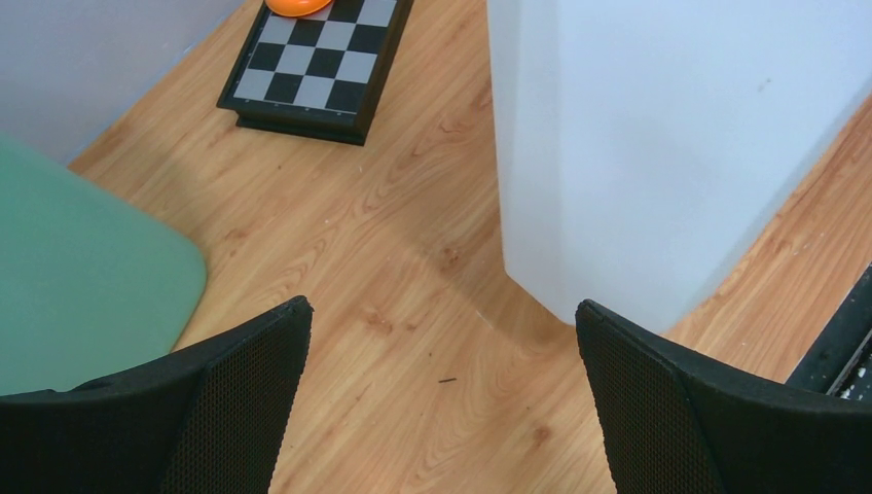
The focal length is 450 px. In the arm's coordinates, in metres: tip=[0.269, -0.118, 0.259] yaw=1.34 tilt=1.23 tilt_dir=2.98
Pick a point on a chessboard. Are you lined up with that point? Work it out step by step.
Chessboard: at (306, 79)
Going straight down, the gripper lands at: (494, 372)
Gap right in the picture: about -0.184 m
Gap up in the picture: about 0.286 m
Picture right, in the arm's axes = (cos(yaw), sin(yaw)) = (cos(1.34), sin(1.34)) = (0.229, 0.973)
Picture up, in the arm's axes = (-sin(yaw), cos(yaw)) = (-0.973, 0.229)
Move = gap right * picture right + gap up * picture up = -0.184 * (0.229, 0.973) + 0.286 * (-0.973, 0.229) = (-0.320, -0.114) m
Goal = tip + move = (0.269, -0.118) + (-0.320, -0.114) = (-0.051, -0.232) m
Length of the move = sqrt((-0.320)^2 + (-0.114)^2) = 0.340 m
Lined up (within 0.02 m)? 0.340 >= 0.02, so no
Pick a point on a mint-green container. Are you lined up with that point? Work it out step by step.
Mint-green container: at (101, 272)
Going straight down, the gripper lands at: (494, 372)
Gap right in the picture: about -0.273 m
Gap up in the picture: about 0.056 m
Picture right, in the arm's axes = (cos(yaw), sin(yaw)) = (cos(1.34), sin(1.34)) = (0.229, 0.973)
Picture up, in the arm's axes = (-sin(yaw), cos(yaw)) = (-0.973, 0.229)
Move = gap right * picture right + gap up * picture up = -0.273 * (0.229, 0.973) + 0.056 * (-0.973, 0.229) = (-0.117, -0.253) m
Goal = tip + move = (0.269, -0.118) + (-0.117, -0.253) = (0.152, -0.371) m
Length of the move = sqrt((-0.117)^2 + (-0.253)^2) = 0.279 m
Lined up (within 0.02 m)? 0.279 >= 0.02, so no
